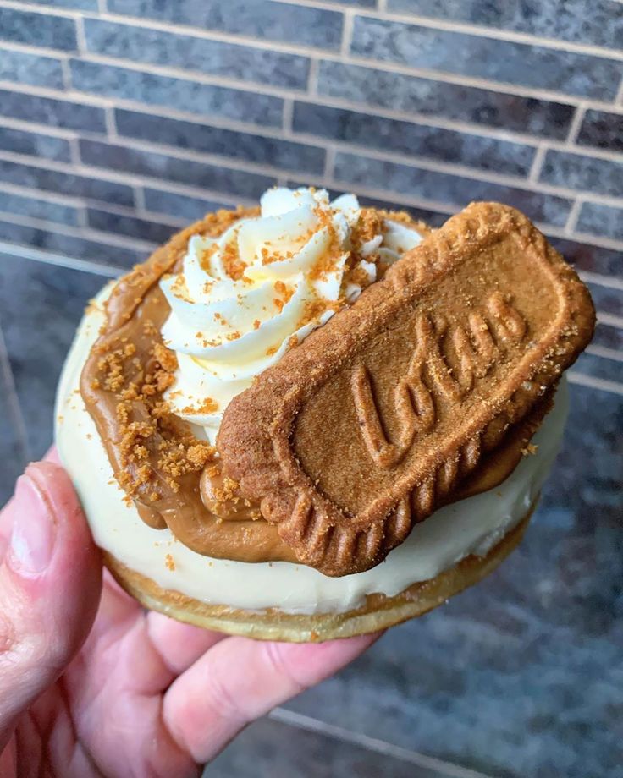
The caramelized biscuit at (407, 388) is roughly 0.030 metres across.
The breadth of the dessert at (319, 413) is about 0.085 metres.
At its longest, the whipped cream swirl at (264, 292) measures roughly 0.043 metres.
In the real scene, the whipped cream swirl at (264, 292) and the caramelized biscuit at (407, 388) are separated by 0.029 metres, point to point.
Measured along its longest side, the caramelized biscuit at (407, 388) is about 0.058 metres.
